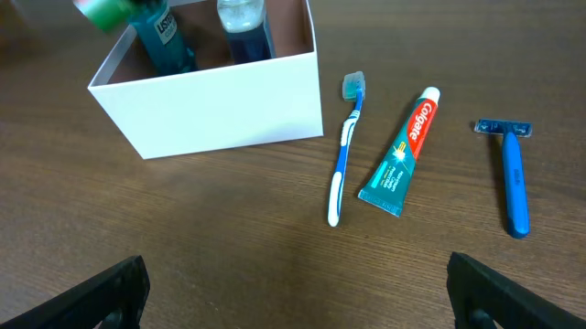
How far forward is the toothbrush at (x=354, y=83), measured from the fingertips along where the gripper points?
Approximately 10.3 inches.

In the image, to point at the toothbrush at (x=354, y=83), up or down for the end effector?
Up.

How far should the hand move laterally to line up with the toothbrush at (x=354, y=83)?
Right: 2.7 inches.

